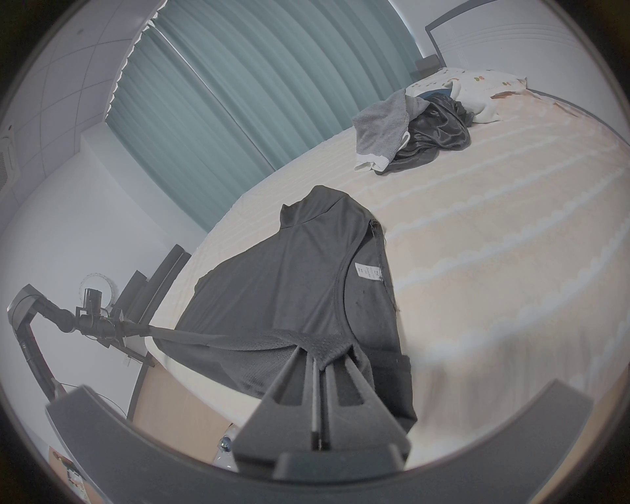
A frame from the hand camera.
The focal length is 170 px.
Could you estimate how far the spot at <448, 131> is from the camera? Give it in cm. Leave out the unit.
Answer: 25.2
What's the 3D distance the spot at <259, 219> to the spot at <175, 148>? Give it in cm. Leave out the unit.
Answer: 195.4
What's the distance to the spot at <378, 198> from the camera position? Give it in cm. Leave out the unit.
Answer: 29.5
